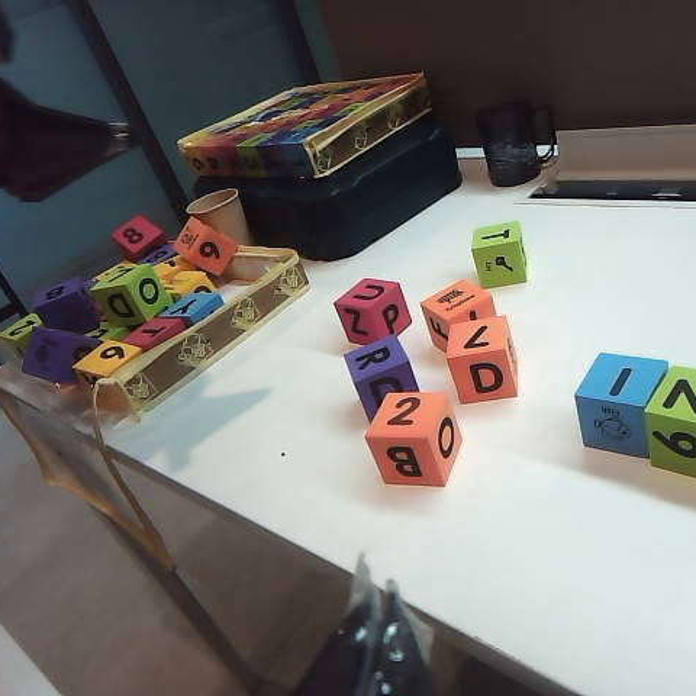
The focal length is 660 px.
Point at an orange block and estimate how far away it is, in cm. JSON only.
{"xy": [413, 435], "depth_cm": 47.2}
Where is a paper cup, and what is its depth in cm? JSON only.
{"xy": [218, 209], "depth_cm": 91.7}
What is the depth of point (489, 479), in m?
0.489
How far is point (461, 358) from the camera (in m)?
0.539
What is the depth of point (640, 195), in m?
0.811
